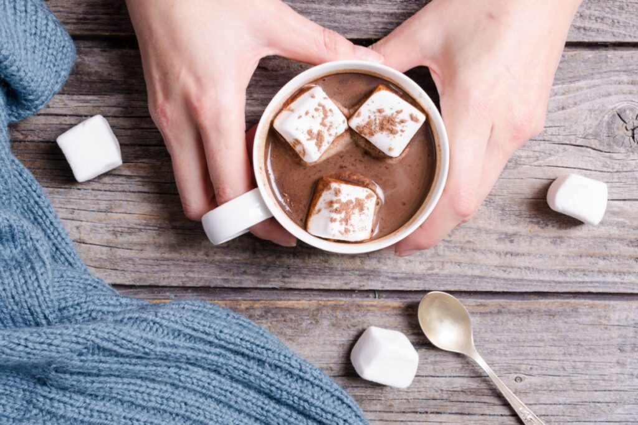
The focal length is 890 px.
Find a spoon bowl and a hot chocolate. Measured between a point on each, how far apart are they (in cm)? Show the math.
Spoon bowl: pixel (447, 323), depth ≈ 50.7 cm
Hot chocolate: pixel (351, 147), depth ≈ 43.7 cm
Offset across the image ≈ 11.1 cm
Depth offset = 50.7 - 43.7 = 7.0 cm
Straight-line distance = √(offset across the image² + depth offset²) = √(11.1² + 7.0²) = 13.1 cm
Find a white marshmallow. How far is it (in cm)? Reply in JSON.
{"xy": [311, 124], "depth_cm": 42.2}
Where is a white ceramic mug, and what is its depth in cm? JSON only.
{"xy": [265, 198], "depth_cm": 42.5}
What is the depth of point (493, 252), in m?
0.514
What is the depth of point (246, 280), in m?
0.509
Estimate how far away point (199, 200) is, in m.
0.477
